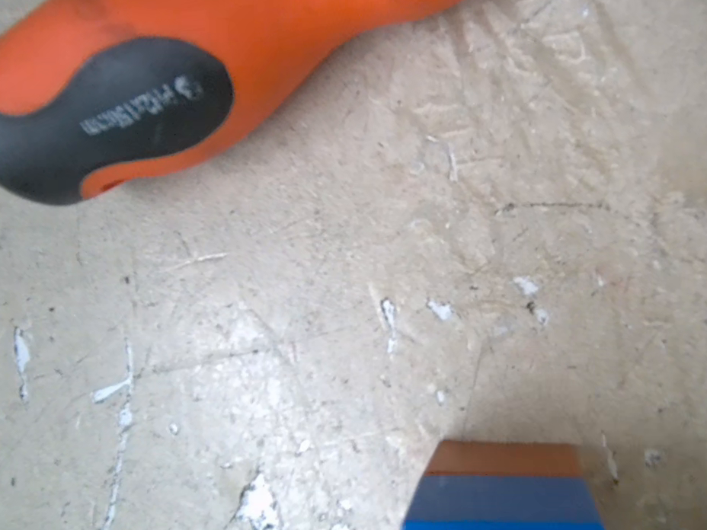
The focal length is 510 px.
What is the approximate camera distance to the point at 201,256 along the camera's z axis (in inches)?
5.28

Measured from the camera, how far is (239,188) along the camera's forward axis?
0.431 ft

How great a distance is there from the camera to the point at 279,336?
0.13m

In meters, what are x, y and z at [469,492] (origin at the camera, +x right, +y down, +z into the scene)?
(0.020, 0.037, 0.086)

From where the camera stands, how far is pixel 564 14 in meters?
0.11

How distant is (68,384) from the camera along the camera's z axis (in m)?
0.14

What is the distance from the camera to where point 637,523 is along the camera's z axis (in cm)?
10.0

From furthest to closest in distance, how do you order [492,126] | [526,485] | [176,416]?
[176,416] → [492,126] → [526,485]

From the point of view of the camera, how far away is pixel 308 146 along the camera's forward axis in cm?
12.7

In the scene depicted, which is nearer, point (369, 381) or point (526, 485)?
point (526, 485)

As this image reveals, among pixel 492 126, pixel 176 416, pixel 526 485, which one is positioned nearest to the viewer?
pixel 526 485

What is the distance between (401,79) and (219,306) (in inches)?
2.55

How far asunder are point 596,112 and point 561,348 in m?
0.05

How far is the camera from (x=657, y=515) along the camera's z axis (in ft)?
0.33

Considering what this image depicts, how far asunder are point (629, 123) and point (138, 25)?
0.311 feet

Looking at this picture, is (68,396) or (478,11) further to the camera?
(68,396)

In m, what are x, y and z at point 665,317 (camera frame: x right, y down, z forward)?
(0.068, 0.011, 0.100)

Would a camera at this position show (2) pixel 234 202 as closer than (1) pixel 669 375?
No

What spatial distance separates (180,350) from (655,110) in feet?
0.40

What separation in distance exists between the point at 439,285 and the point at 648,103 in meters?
0.06

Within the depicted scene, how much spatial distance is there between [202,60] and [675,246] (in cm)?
9.9

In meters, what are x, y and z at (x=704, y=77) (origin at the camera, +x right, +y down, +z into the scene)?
(0.076, -0.039, 0.099)

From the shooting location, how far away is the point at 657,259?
101 millimetres
